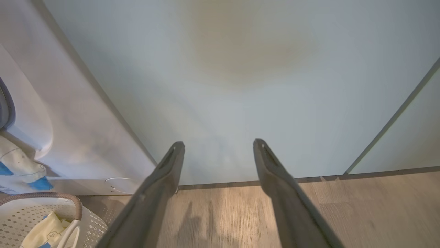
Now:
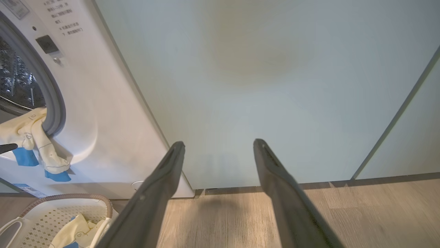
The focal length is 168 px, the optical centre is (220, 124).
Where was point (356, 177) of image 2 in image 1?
[349, 171]
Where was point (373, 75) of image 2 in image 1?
[383, 59]
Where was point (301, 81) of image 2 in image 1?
[297, 63]
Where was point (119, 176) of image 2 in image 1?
[91, 172]
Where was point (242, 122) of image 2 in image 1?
[225, 114]
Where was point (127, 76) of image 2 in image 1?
[75, 54]
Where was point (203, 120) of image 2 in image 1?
[178, 111]
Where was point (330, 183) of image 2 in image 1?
[322, 177]
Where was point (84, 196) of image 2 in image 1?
[52, 195]
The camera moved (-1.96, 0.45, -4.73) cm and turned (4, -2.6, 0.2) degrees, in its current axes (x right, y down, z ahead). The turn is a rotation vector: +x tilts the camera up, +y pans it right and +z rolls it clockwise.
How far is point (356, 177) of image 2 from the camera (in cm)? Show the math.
Match in image 1: (349, 171)
Lens distortion: small
Corrected for the turn = (349, 171) rotated by (-4, 2.6, -0.2) degrees = (365, 185)
Parallax in x = 365 - 356 = 9 px, too small to triangulate
Estimated depth ≈ 42.4 cm
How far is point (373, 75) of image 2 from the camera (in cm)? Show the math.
Match in image 1: (383, 59)
Lens distortion: too large to triangulate
Estimated depth ≈ 23.4 cm
